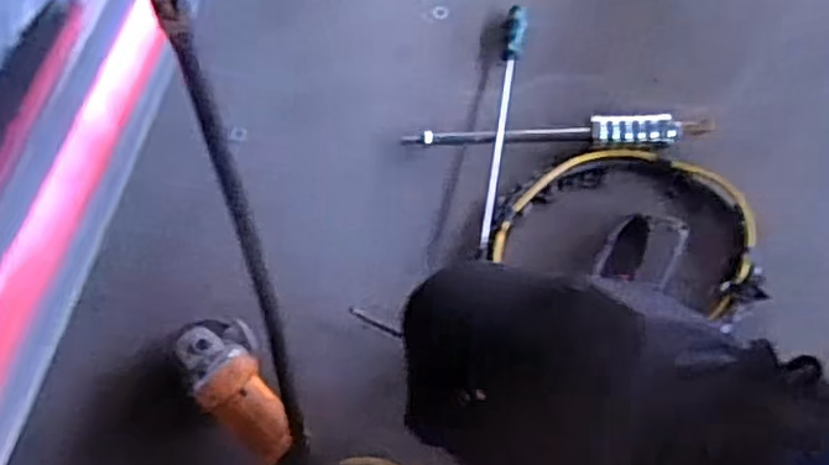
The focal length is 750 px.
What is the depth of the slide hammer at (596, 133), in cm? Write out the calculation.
Edges: (421, 131), (708, 131)
Actual span across the line of sight ≈ 36.5 cm
Span in pixels = 708 − 421 = 287 px
Depth = focal length × actual span / span in pixels = 750 × 36.5 / 287 = 95.4 cm
